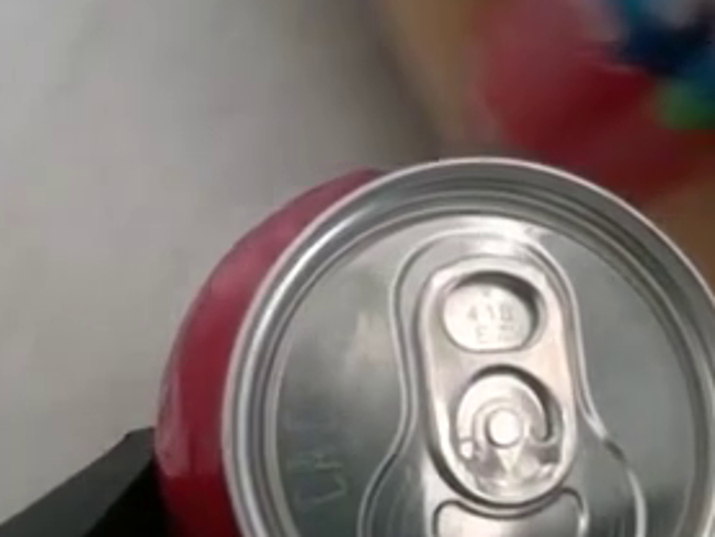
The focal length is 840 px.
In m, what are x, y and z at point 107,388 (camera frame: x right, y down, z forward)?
(-0.065, 0.031, 0.217)

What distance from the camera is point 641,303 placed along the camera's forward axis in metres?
0.092

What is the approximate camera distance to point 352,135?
0.826 feet

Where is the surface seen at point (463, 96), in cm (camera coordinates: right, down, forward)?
(2.5, -4.1, 20.7)

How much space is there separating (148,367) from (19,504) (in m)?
0.047

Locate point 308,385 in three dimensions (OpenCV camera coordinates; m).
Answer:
(-0.005, 0.012, 0.082)

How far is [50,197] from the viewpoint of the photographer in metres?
0.227

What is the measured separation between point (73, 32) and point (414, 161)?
0.339ft

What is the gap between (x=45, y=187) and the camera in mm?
227

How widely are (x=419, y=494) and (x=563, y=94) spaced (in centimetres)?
10.6

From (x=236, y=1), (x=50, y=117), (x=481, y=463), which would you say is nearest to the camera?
(x=481, y=463)

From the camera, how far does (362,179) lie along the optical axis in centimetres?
9.0

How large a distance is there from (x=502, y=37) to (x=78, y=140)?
11.9 cm

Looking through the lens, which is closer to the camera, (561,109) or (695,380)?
(695,380)

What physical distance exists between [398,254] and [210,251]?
0.151 metres

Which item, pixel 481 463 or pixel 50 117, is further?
pixel 50 117

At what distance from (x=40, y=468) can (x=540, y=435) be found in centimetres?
16.0

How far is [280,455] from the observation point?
80 millimetres

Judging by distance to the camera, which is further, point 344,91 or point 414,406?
point 344,91

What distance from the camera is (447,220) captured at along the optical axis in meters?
0.090

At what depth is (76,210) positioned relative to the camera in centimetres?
22.7

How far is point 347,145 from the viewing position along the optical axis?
0.251m

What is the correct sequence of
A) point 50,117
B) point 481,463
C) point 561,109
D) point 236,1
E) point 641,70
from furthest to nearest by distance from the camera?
point 236,1, point 50,117, point 561,109, point 641,70, point 481,463
